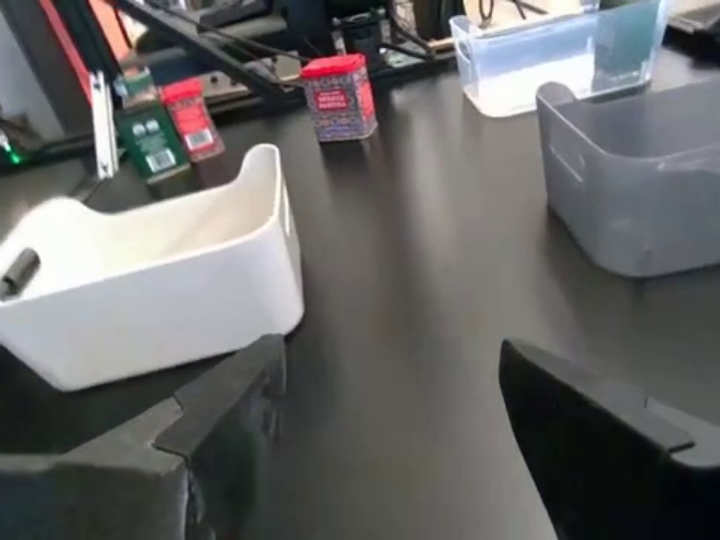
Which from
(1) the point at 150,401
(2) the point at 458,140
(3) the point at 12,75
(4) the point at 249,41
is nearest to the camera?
(1) the point at 150,401

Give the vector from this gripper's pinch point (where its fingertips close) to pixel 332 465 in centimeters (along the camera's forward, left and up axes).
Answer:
(12.2, 2.2, -7.4)

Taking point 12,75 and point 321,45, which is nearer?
point 321,45

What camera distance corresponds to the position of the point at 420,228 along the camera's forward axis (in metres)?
0.380

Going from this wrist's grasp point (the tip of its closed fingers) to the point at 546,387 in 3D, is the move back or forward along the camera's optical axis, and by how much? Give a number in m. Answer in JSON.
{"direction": "back", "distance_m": 0.026}

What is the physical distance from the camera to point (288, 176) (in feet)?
1.688

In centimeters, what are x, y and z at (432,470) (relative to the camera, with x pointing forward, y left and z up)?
(21.9, -3.3, -9.0)

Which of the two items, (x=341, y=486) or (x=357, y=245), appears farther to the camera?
(x=357, y=245)

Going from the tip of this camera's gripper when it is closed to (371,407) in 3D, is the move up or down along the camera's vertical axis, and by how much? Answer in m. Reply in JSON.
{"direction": "down", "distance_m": 0.052}

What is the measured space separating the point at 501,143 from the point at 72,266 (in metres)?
0.393

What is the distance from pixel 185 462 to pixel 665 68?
2.120 feet

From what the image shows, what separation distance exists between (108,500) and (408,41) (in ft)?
2.511

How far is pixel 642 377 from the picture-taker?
23.5 cm

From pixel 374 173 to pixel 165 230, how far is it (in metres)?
0.201

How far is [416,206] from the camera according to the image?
0.409 metres

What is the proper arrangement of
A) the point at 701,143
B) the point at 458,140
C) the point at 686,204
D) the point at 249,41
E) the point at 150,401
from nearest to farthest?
the point at 686,204, the point at 150,401, the point at 701,143, the point at 458,140, the point at 249,41

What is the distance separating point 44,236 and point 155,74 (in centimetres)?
72.8

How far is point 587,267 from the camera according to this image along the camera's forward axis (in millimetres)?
306

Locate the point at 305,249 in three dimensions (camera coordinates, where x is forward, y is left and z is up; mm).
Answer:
(391, 44, 16)

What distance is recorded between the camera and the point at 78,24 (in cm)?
61.7

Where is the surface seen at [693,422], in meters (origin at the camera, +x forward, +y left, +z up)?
(0.065, -0.045, -0.020)

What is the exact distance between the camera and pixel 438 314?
29.9cm

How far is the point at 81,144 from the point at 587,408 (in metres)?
0.823

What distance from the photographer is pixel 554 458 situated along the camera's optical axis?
0.082 m

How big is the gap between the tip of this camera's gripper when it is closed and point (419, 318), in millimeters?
194

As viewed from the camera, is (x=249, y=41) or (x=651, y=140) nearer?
(x=651, y=140)

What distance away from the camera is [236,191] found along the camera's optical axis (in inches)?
14.78
